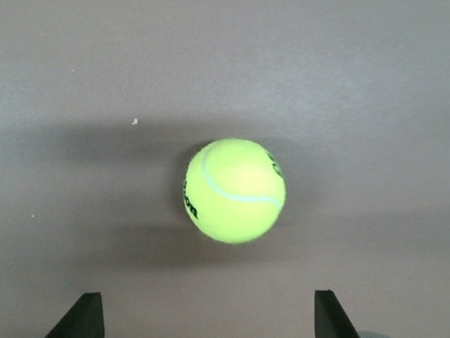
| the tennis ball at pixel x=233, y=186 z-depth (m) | 0.218 |
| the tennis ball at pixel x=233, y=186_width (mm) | 65 |
